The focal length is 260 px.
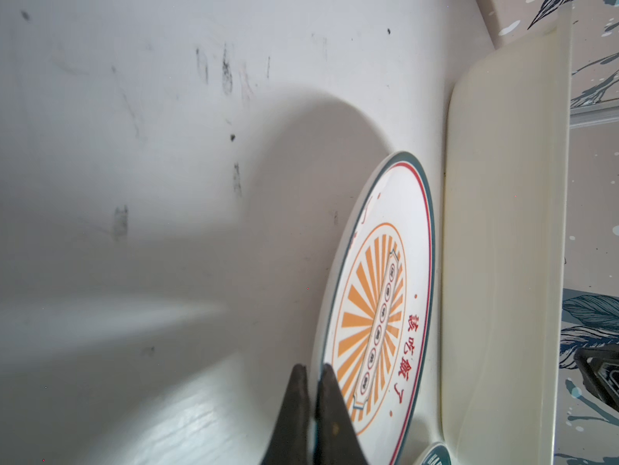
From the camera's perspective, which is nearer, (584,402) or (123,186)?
(123,186)

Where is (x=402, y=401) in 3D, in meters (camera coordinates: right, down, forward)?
(0.069, 0.117, 0.197)

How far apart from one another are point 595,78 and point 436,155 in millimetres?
616

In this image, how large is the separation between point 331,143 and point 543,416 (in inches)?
9.90

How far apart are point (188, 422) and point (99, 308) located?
0.161 feet

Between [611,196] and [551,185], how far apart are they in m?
0.72

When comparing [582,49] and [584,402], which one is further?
[584,402]

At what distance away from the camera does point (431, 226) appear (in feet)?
0.66

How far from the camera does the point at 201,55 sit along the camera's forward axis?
86 millimetres

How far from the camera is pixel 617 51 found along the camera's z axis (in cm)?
46.1

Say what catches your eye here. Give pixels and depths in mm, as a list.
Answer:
- orange sunburst plate [379, 305]: 166 mm
- plastic bin [503, 241]: 218 mm

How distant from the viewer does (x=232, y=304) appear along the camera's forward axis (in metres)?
0.10

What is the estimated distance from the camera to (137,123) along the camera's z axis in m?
0.07

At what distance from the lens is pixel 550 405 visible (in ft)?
0.65

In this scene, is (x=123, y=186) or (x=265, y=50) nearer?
(x=123, y=186)

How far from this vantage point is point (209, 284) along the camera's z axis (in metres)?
0.09

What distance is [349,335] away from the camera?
0.436 feet

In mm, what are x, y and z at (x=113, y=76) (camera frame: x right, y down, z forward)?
(-53, -39, 70)
